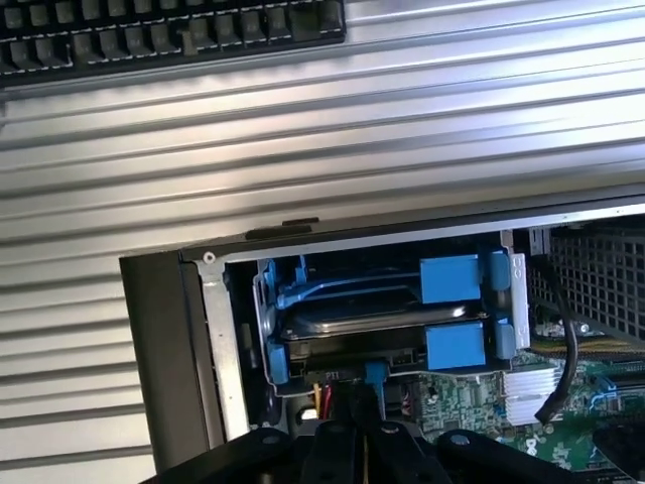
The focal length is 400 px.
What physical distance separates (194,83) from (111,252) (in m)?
0.163

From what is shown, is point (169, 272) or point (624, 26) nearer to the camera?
point (169, 272)

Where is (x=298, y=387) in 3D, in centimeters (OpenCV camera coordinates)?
(-1.1, 6.7, 18.8)

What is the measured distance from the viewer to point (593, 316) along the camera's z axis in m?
0.216

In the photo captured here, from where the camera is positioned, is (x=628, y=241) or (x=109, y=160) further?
(x=109, y=160)

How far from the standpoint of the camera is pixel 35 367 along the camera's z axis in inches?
14.12

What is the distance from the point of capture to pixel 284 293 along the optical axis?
20.4 centimetres

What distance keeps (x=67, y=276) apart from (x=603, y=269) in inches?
15.81

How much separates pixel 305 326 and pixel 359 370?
0.034 meters

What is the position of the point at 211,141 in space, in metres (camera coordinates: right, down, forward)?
(-0.094, -0.089, 0.336)

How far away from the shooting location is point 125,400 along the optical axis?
14.16 inches

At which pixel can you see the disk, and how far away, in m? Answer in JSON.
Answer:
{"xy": [353, 316], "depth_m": 0.195}

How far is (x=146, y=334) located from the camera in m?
0.171

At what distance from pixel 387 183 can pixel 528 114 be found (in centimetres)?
13.1

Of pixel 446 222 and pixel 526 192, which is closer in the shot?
pixel 446 222

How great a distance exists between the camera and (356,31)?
0.325 meters

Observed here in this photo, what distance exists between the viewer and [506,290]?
184 millimetres

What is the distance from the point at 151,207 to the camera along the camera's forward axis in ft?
1.125
